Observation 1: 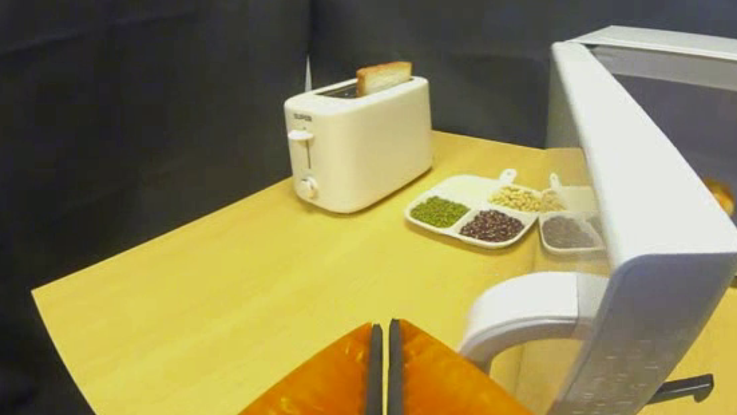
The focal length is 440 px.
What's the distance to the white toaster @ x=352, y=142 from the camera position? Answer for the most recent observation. 0.512 m
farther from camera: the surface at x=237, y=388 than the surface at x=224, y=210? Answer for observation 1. No
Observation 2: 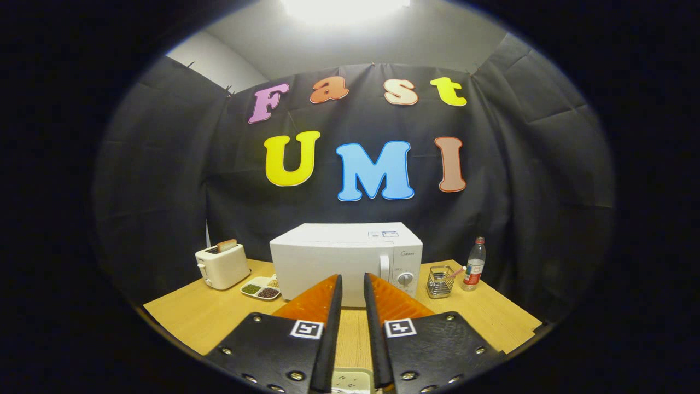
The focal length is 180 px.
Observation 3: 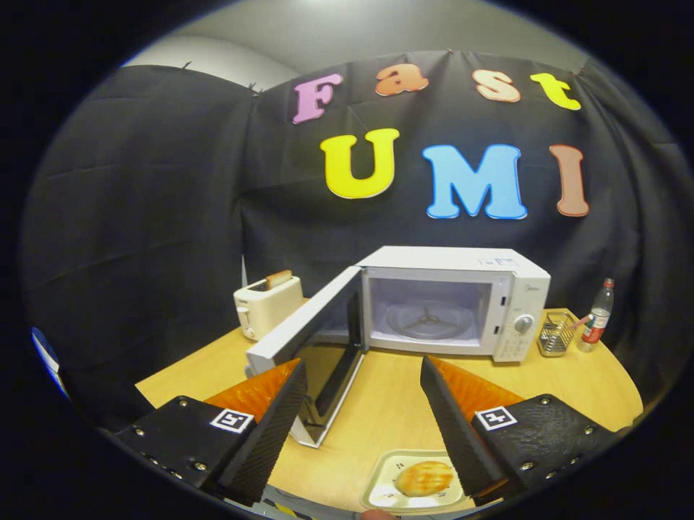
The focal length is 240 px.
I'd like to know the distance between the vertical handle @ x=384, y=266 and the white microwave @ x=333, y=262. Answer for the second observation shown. 0.125 m
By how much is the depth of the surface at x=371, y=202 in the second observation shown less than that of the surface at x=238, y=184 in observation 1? 0.141 m
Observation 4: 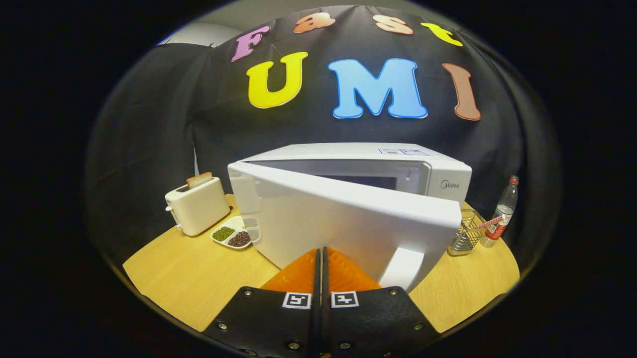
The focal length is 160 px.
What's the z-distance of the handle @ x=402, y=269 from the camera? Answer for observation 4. 0.084 m
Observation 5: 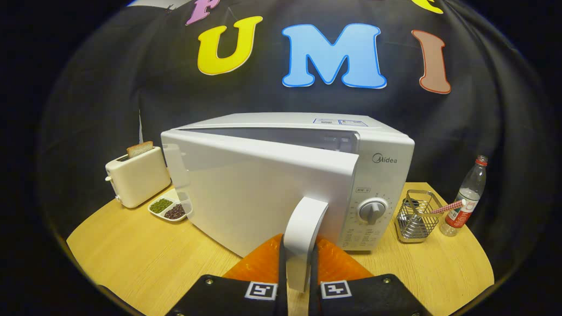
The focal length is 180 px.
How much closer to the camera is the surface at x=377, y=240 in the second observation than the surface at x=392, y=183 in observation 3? 0.350 m
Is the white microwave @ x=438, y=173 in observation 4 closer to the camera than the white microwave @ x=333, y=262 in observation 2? Yes
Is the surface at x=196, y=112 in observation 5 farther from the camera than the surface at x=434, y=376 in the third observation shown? Yes
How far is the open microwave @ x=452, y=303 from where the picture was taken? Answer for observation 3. 0.618 m
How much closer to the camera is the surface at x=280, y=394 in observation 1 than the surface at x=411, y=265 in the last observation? 0.085 m
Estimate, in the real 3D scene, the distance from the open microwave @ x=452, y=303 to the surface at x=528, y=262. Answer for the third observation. 0.270 m
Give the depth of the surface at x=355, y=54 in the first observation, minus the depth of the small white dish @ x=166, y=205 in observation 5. 0.486 m
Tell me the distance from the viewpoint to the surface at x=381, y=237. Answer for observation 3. 0.839 m
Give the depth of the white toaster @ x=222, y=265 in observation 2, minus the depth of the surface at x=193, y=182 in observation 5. 0.236 m
